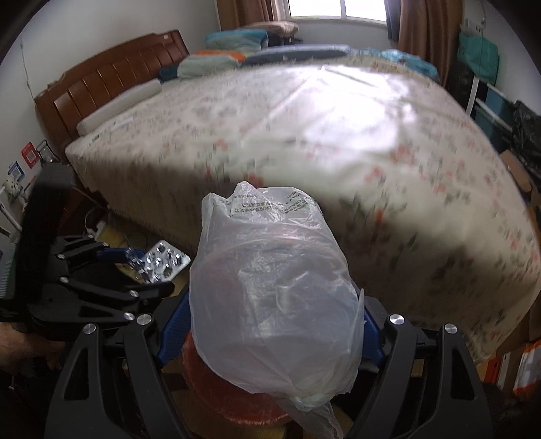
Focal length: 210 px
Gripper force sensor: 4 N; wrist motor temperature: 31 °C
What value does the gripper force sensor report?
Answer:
The gripper force sensor reports 4 N.
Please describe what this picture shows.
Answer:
The picture shows a bedroom with a large bed under a patterned cover, viewed from behind a black gripper, with a crumpled translucent plastic bag in the foreground.
What's the distance from my viewpoint to point (140, 362)? No need to be exact.
Answer:
Depth: 2 inches.
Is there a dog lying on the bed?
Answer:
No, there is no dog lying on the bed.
